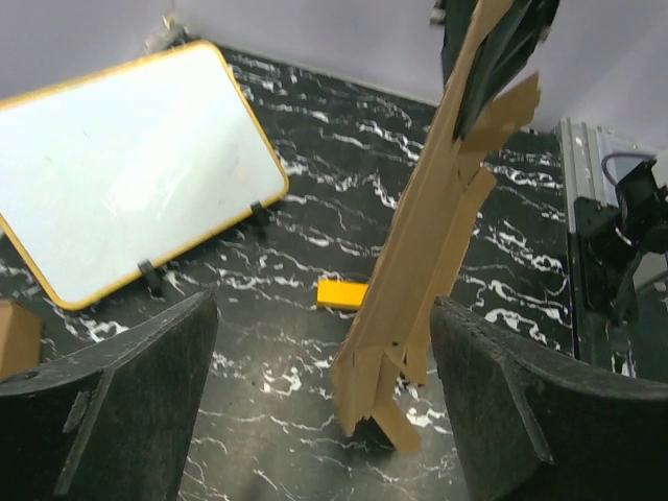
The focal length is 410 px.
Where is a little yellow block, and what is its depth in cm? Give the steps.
Pixel: (335, 294)
Edges: (340, 308), (342, 282)
Size in the image = √((342 − 340)² + (308 − 282)²) = 26 px
Physical size ≈ 3.1 cm
Distance from the camera = focal length × physical size / size in the image = 410 × 3.1 / 26 = 48.9 cm
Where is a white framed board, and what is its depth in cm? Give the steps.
Pixel: (130, 162)
Edges: (78, 79), (174, 257)
Size in the image = √((174 − 78)² + (257 − 79)²) = 202 px
Physical size ≈ 21.4 cm
Distance from the camera = focal length × physical size / size in the image = 410 × 21.4 / 202 = 43.4 cm
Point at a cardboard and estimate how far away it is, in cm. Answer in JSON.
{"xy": [419, 263], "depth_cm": 27.5}
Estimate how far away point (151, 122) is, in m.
0.46
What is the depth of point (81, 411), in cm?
6.9
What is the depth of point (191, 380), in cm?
12.3
